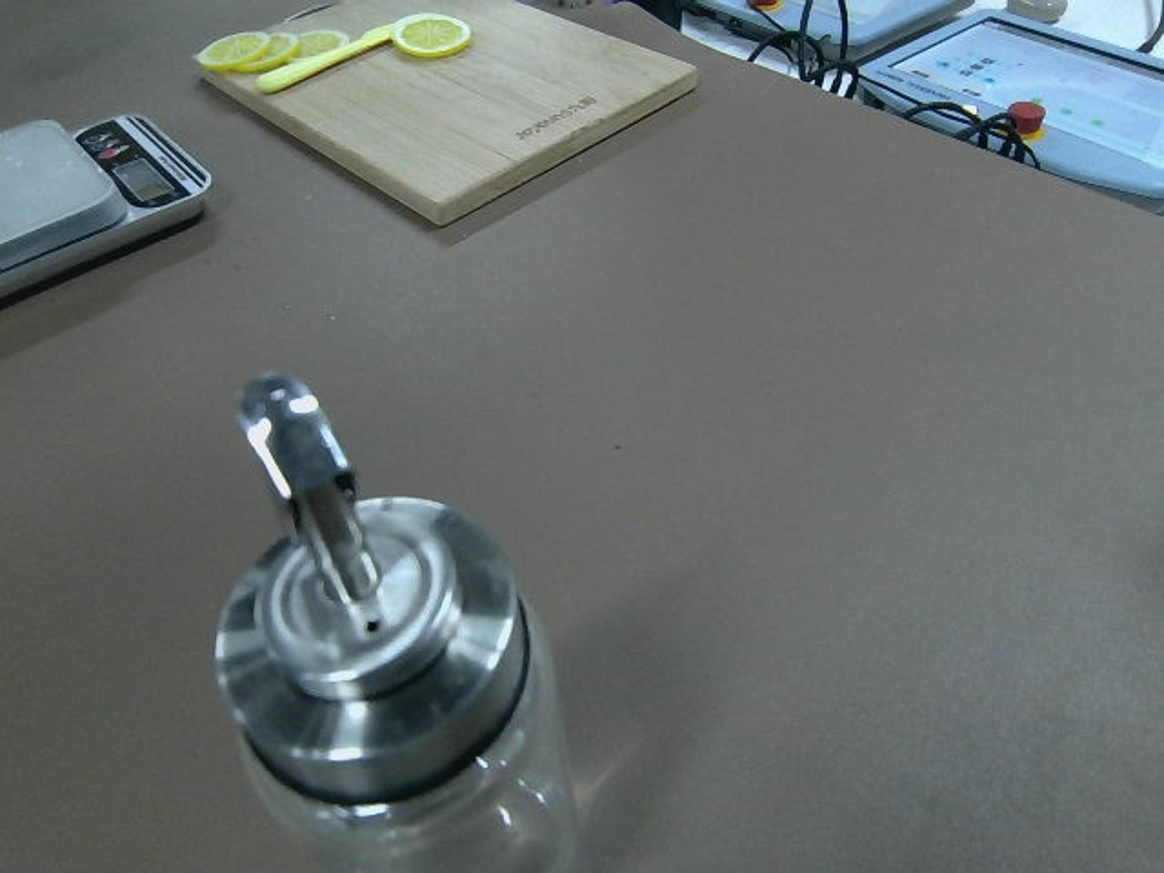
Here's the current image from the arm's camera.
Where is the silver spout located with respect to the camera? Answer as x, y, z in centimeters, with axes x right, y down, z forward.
[-4.2, -0.2, 11.8]
